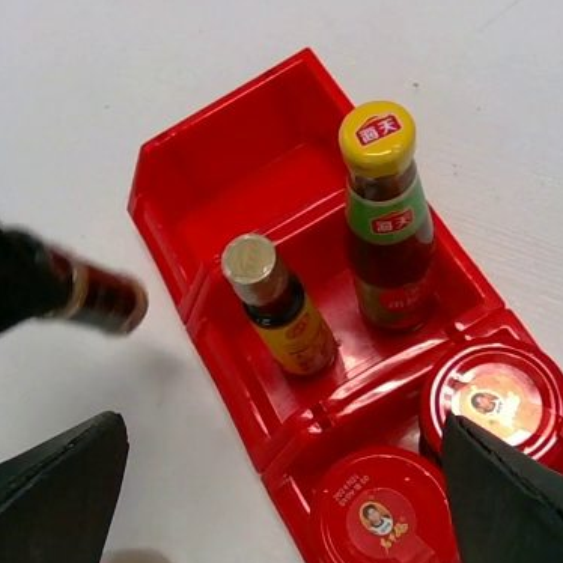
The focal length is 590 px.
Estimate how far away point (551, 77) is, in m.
0.463
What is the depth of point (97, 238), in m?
0.503
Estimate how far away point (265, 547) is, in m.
0.397
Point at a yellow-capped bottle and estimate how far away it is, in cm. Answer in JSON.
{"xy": [389, 216], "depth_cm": 28.6}
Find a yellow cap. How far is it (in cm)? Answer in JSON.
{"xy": [375, 136], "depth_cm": 25.1}
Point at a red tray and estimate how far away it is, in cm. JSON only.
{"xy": [252, 166], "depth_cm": 48.1}
